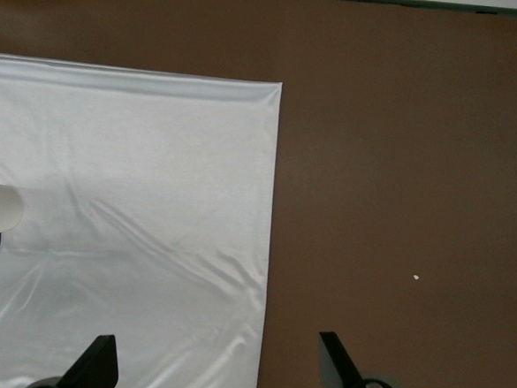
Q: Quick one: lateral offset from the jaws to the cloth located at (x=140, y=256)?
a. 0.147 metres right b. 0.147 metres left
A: b.
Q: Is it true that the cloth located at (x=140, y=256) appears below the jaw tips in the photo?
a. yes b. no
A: b.
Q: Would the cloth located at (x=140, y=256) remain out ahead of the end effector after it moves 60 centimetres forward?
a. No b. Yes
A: a.
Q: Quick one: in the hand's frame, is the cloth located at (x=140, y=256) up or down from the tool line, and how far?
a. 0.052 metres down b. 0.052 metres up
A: a.
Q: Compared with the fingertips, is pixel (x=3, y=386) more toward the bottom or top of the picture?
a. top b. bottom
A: b.
